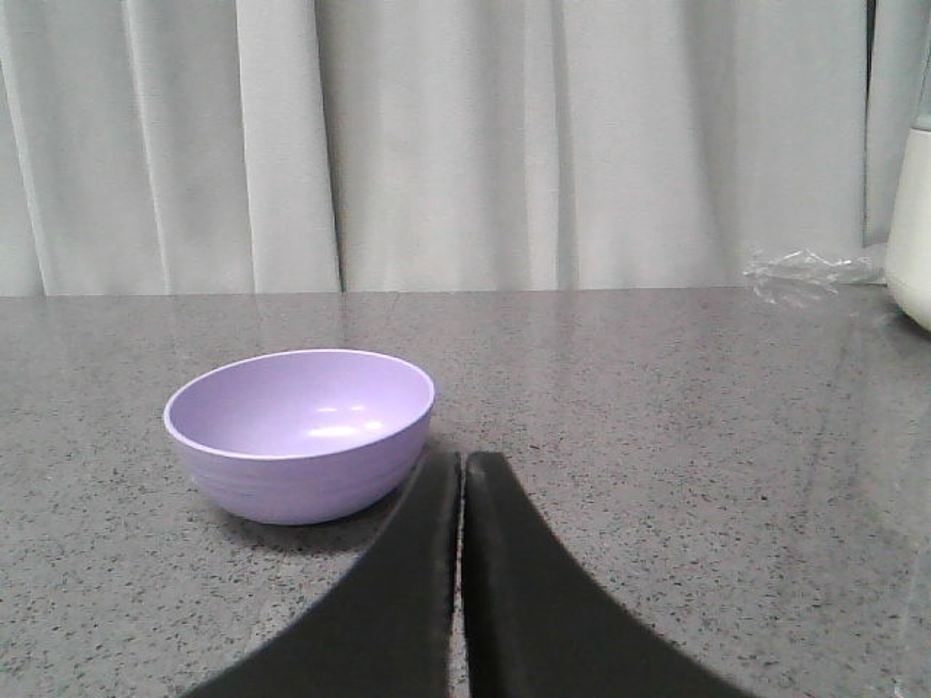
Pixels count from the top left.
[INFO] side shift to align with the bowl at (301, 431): Left: 0.090 meters
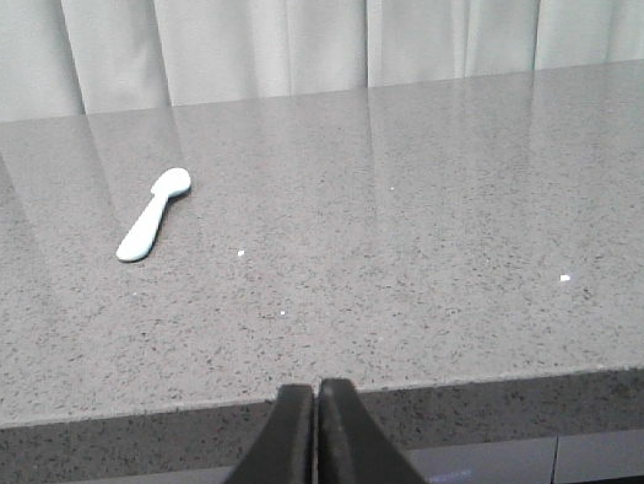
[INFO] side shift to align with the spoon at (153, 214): Left: 0.113 meters
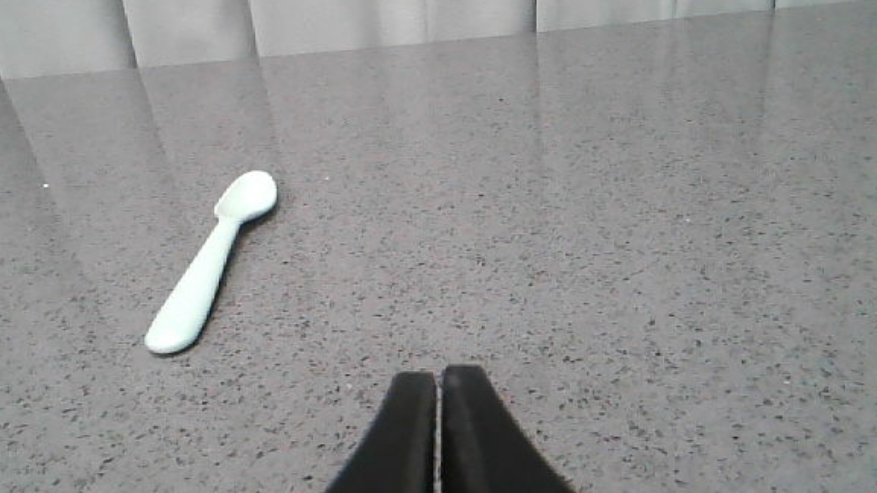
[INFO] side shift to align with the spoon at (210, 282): Left: 0.097 meters
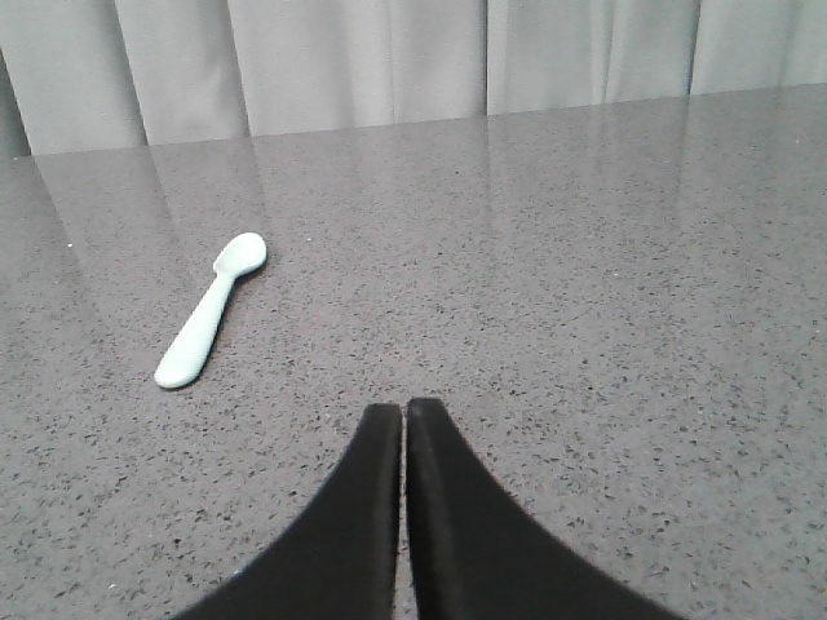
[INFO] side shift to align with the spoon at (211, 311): Left: 0.100 meters
